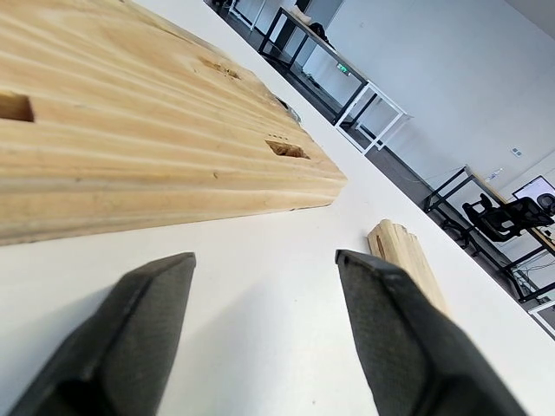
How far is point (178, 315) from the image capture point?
0.082 meters

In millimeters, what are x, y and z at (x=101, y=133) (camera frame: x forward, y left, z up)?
(89, 59, 31)

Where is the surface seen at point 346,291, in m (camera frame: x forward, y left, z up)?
(0.097, -0.026, -0.024)

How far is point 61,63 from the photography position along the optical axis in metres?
0.100

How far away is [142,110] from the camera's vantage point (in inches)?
4.39

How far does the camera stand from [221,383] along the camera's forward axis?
89mm

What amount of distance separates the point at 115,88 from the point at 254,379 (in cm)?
12.9

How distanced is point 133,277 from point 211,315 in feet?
0.135

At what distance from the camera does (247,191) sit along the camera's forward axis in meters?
0.139

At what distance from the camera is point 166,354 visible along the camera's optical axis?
74mm

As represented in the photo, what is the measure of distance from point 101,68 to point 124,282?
10.2 cm

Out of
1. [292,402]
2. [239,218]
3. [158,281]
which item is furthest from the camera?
[239,218]

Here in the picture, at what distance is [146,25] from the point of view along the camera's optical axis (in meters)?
0.183

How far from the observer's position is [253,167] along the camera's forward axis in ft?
0.451

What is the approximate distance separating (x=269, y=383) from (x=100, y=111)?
0.118 meters

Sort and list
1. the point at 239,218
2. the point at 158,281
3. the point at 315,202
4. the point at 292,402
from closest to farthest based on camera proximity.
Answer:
the point at 158,281, the point at 292,402, the point at 239,218, the point at 315,202

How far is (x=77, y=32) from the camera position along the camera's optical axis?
0.402 feet

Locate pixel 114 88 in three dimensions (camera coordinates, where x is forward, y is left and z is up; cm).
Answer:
(11.0, 6.7, 5.7)

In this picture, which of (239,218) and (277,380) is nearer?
(277,380)

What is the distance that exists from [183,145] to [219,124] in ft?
0.133

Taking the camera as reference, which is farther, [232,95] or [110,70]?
[232,95]

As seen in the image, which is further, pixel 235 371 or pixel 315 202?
pixel 315 202

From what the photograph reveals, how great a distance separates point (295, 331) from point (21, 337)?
0.094 metres
